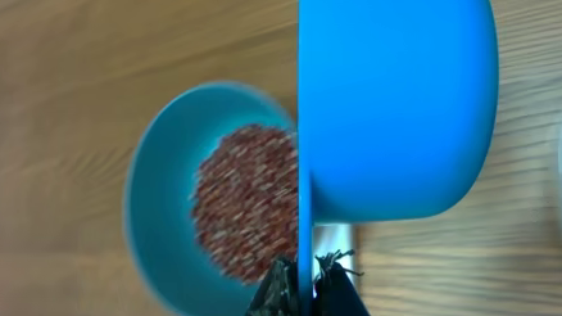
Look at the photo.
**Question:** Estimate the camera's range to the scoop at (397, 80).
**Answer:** 3.1 in

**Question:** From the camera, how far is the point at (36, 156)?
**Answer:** 23.5 in

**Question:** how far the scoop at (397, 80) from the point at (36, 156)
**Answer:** 24.7 in

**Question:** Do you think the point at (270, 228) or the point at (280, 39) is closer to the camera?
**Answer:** the point at (270, 228)

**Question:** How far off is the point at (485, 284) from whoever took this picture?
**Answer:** 11.6 in

